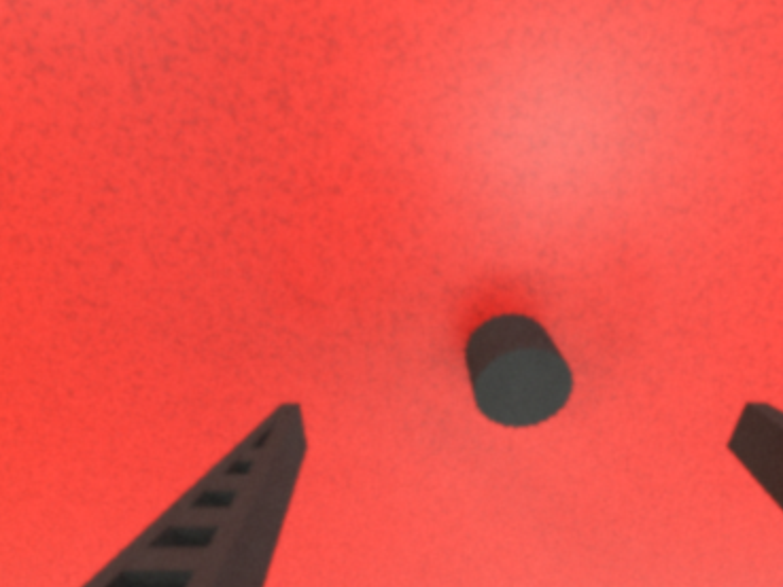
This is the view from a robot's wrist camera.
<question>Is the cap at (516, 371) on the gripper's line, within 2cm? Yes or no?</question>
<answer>Yes</answer>
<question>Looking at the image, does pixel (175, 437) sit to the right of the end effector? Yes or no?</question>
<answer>No</answer>
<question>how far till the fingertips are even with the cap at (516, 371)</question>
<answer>13mm</answer>
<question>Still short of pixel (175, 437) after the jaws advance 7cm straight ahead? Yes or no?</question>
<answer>No</answer>
